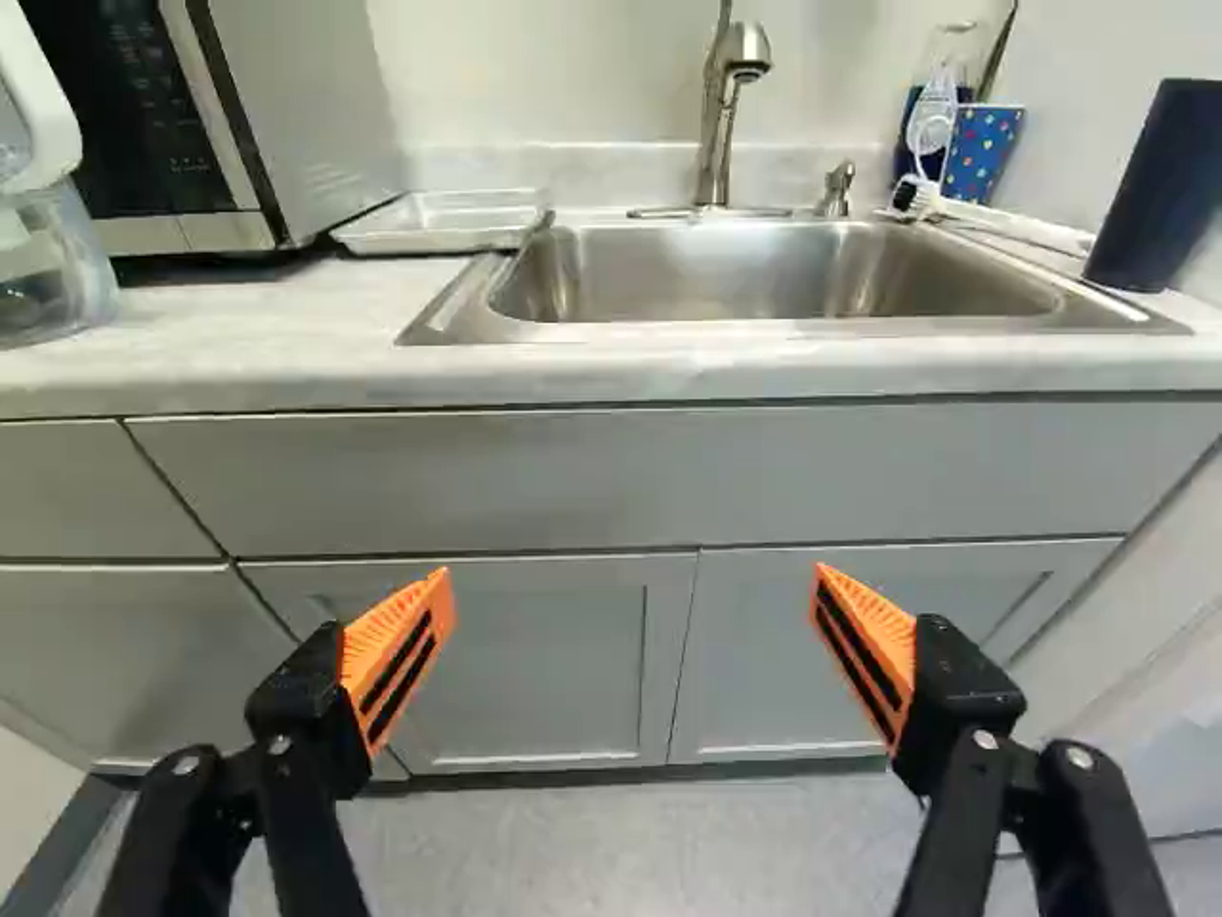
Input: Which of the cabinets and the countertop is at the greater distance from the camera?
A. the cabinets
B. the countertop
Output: A. the cabinets
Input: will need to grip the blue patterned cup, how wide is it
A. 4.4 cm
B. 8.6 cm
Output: B. 8.6 cm
